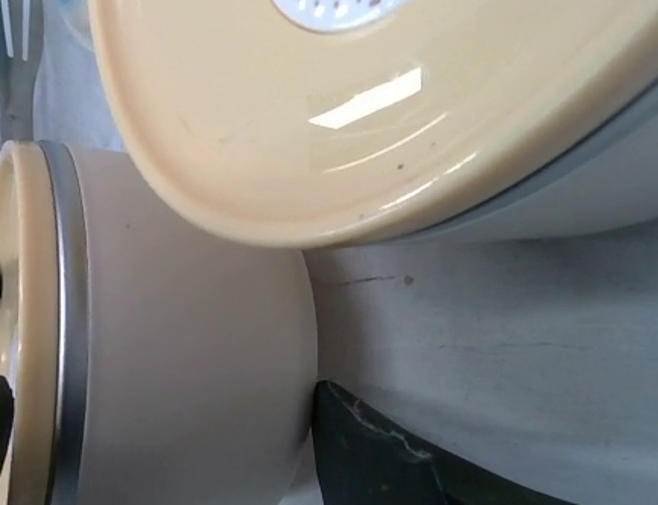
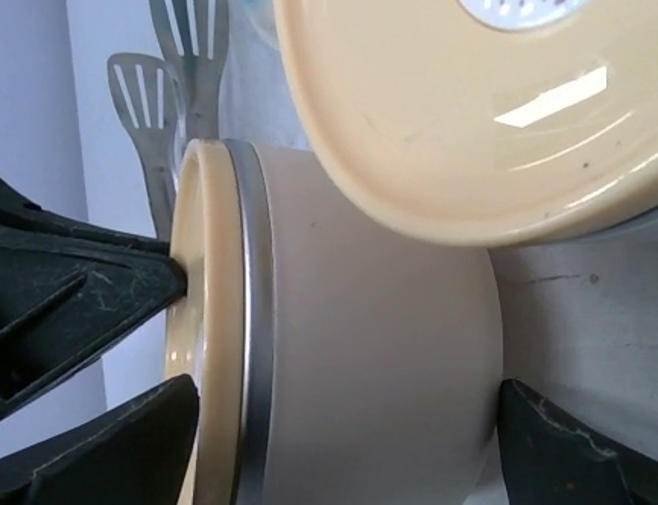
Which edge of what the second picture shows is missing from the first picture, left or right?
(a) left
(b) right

a

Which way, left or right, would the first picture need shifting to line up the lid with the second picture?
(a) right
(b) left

a

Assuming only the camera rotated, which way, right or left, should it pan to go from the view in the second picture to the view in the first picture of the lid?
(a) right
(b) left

a

